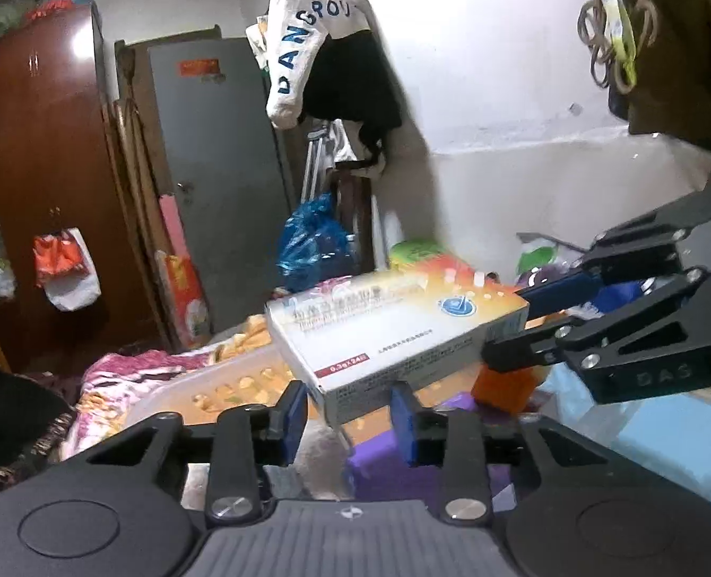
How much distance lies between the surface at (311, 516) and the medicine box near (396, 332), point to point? approx. 12 centimetres
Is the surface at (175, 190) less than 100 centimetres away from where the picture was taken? no
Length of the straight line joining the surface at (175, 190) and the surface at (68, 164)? approx. 74 centimetres
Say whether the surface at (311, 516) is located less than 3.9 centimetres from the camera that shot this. no
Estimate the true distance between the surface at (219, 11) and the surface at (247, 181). approx. 139 centimetres
